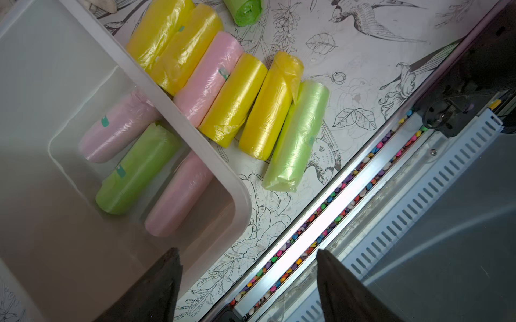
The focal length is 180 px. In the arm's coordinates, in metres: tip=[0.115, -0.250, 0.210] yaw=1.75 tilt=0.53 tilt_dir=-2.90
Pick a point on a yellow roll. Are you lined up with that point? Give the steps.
Yellow roll: pixel (280, 87)
Spot straight below the gripper: (254, 198)
Error right in the image: about 0.037 m
Error up in the image: about 0.150 m
Image right, in the arm's axes = (cos(yaw), sin(yaw)) = (cos(1.75), sin(1.75)) = (-0.178, 0.984)
Image up, in the arm's axes = (-sin(yaw), cos(yaw)) = (-0.984, -0.178)
Move = error right * image right + error up * image up = 0.037 * (-0.178, 0.984) + 0.150 * (-0.984, -0.178) = (-0.154, 0.010) m
New position = tip + move = (0.115, -0.250) + (-0.154, 0.010) = (-0.039, -0.240) m
Length of the move = sqrt((-0.154)^2 + 0.010^2) = 0.154 m
Lined up (within 0.02 m)? 0.154 >= 0.02, so no
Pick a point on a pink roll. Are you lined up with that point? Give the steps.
Pink roll: pixel (194, 98)
Spot straight below the gripper: (254, 198)
Error right in the image: about -0.084 m
Error up in the image: about 0.139 m
Image right, in the arm's axes = (cos(yaw), sin(yaw)) = (cos(1.75), sin(1.75)) = (-0.178, 0.984)
Image up, in the arm's axes = (-sin(yaw), cos(yaw)) = (-0.984, -0.178)
Move = error right * image right + error up * image up = -0.084 * (-0.178, 0.984) + 0.139 * (-0.984, -0.178) = (-0.122, -0.107) m
New position = tip + move = (0.115, -0.250) + (-0.122, -0.107) = (-0.007, -0.357) m
Length of the move = sqrt((-0.122)^2 + (-0.107)^2) = 0.162 m
Lined up (within 0.02 m)? 0.162 >= 0.02, so no
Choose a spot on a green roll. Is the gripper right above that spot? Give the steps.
Green roll: pixel (303, 121)
Spot straight below the gripper: (254, 198)
Error right in the image: about 0.070 m
Error up in the image: about 0.106 m
Image right, in the arm's axes = (cos(yaw), sin(yaw)) = (cos(1.75), sin(1.75)) = (-0.178, 0.984)
Image up, in the arm's axes = (-sin(yaw), cos(yaw)) = (-0.984, -0.178)
Move = error right * image right + error up * image up = 0.070 * (-0.178, 0.984) + 0.106 * (-0.984, -0.178) = (-0.117, 0.050) m
New position = tip + move = (0.115, -0.250) + (-0.117, 0.050) = (-0.002, -0.200) m
Length of the move = sqrt((-0.117)^2 + 0.050^2) = 0.127 m
Lined up (within 0.02 m)? 0.127 >= 0.02, so no
